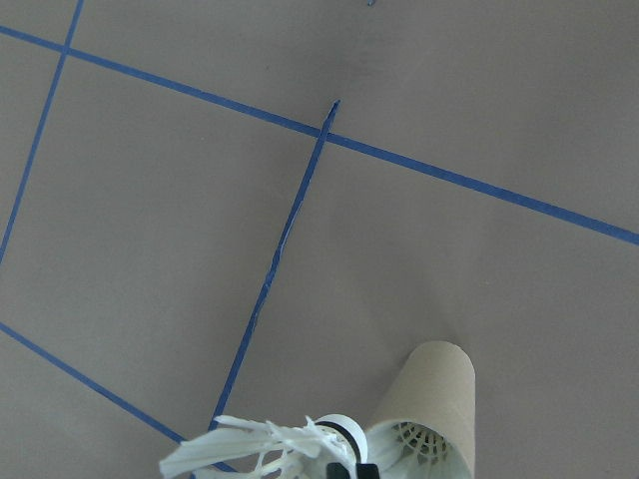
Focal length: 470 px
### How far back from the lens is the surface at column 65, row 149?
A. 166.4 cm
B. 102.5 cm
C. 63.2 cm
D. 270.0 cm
C. 63.2 cm

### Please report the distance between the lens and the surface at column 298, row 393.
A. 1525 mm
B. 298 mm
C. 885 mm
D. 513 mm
D. 513 mm

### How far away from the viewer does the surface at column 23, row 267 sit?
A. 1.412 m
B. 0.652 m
B. 0.652 m

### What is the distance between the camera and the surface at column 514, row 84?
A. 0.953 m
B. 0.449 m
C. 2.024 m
B. 0.449 m

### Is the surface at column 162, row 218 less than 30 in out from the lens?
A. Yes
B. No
A. Yes

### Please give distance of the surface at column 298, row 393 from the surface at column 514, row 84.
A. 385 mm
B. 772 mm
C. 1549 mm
A. 385 mm

